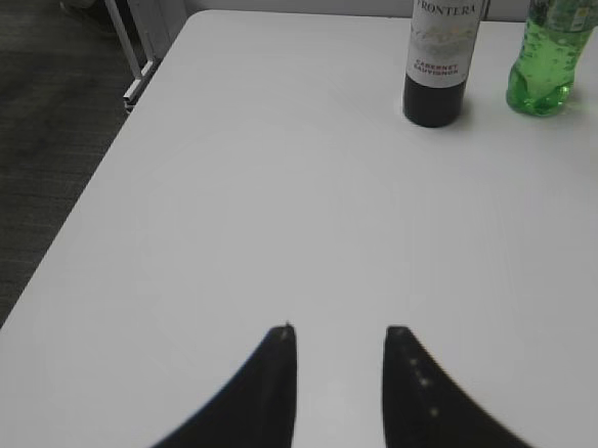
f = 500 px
With the gripper at the image centre, which of its sides is less likely to bump the green bottle at x=560, y=25, left or right?
[1] left
[2] right
1
So that the arms' paths don't cross, which object should the left-hand arm in the image handle, the wine bottle at x=444, y=25 or the green bottle at x=560, y=25?
[1] the green bottle
[2] the wine bottle
2
After a quarter turn to the left, which edge would the wine bottle at x=444, y=25 be closer to, the top or bottom?
[1] top
[2] bottom
1
